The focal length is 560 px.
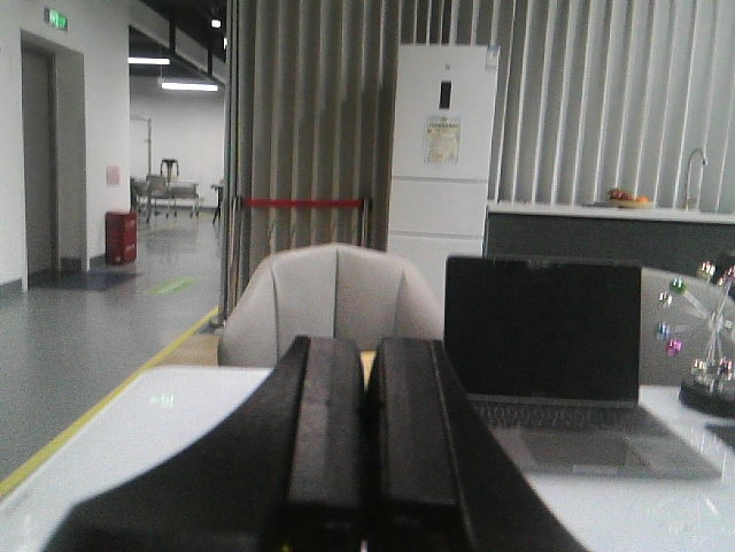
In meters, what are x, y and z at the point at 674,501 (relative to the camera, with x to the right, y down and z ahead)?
(0.323, 0.265, 0.599)

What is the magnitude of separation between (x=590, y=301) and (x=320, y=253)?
61.1 centimetres

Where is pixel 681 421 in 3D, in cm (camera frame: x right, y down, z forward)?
(45.3, 24.7, 82.3)

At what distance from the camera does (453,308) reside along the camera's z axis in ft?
2.832

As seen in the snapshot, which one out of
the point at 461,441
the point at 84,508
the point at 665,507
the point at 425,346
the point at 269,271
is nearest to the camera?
the point at 84,508

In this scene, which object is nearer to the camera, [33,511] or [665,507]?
[33,511]

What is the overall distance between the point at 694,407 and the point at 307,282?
2.463 ft

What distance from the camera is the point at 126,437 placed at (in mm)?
699

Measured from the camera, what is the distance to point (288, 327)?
3.948 ft

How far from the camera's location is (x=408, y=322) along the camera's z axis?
1.188 m

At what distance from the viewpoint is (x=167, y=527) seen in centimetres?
6.1

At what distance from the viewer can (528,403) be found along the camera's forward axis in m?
0.836

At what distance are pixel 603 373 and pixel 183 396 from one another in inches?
24.74

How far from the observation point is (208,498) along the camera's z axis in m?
0.068

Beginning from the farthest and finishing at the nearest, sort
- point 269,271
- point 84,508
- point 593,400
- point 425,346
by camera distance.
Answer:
point 269,271
point 593,400
point 425,346
point 84,508

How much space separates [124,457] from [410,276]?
720mm

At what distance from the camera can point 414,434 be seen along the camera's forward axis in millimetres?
84

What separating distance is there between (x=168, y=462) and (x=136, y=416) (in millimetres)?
764

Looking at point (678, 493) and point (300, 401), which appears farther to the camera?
point (678, 493)

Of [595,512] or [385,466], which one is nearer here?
[385,466]

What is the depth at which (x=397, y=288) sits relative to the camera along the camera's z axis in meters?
1.231

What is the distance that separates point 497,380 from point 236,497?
0.838 meters

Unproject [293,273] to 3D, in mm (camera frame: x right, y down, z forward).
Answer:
(-164, 49, 1229)
